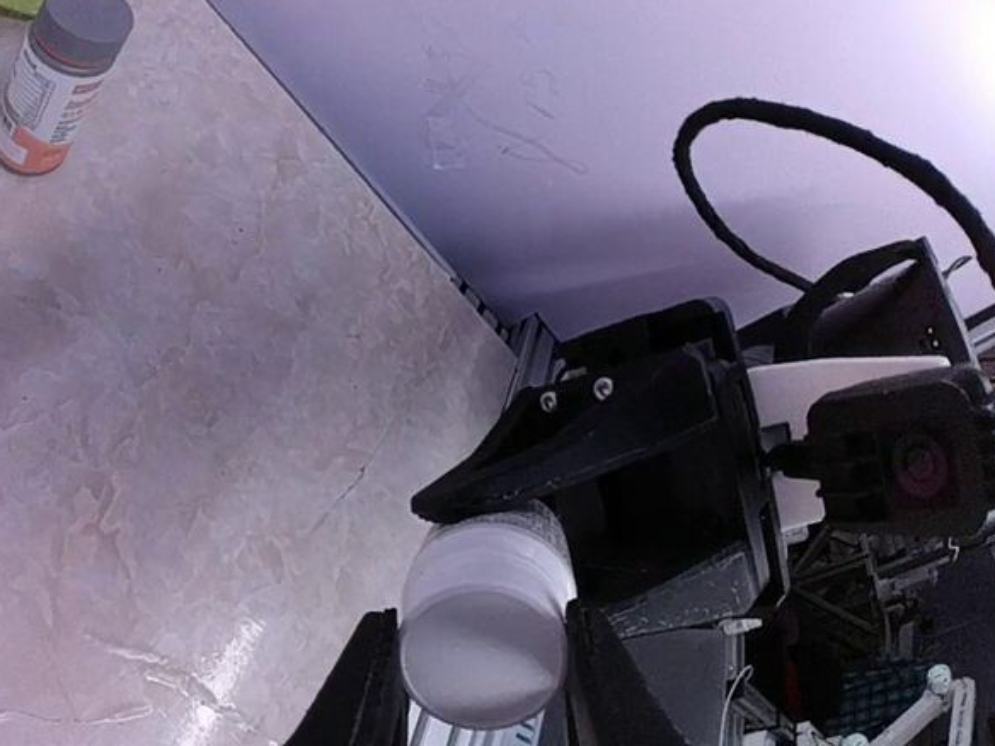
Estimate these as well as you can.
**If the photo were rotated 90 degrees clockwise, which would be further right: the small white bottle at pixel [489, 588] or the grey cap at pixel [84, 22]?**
the grey cap

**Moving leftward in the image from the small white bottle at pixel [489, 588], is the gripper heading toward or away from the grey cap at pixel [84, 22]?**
toward

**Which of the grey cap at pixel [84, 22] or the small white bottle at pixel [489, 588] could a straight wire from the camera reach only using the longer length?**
the grey cap

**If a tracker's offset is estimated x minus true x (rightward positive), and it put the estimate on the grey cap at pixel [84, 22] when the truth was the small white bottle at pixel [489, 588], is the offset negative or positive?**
negative

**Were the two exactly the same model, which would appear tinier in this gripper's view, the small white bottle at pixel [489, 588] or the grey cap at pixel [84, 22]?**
the grey cap

